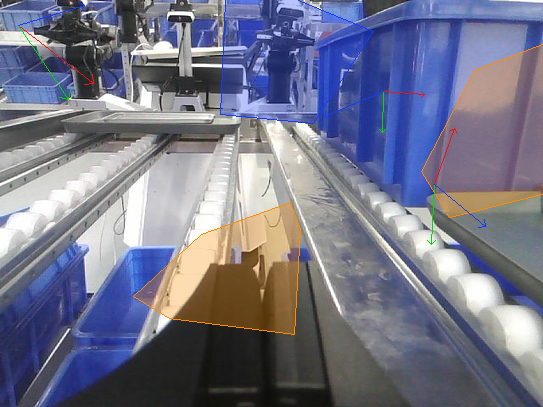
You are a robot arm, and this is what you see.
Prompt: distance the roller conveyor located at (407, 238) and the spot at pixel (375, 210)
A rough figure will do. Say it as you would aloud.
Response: Seventy-four millimetres.

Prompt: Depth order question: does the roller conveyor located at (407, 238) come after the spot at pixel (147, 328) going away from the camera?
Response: Yes.

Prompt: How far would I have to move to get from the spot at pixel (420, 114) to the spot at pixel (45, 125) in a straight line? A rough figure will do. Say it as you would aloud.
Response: Seven hundred ninety-seven millimetres.

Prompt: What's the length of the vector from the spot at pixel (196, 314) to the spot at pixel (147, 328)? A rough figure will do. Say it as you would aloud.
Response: One hundred fifty-four millimetres.

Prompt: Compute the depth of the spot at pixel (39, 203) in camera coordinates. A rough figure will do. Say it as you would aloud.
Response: Three hundred seventy-one millimetres.

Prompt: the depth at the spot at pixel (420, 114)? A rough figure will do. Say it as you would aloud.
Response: Three hundred forty-eight millimetres.

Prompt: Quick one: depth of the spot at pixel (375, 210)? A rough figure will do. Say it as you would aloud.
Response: Three hundred ninety-eight millimetres.

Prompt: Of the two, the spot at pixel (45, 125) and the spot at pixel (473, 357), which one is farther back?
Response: The spot at pixel (45, 125).

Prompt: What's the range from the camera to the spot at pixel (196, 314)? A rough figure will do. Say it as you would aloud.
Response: Eighty-seven millimetres.

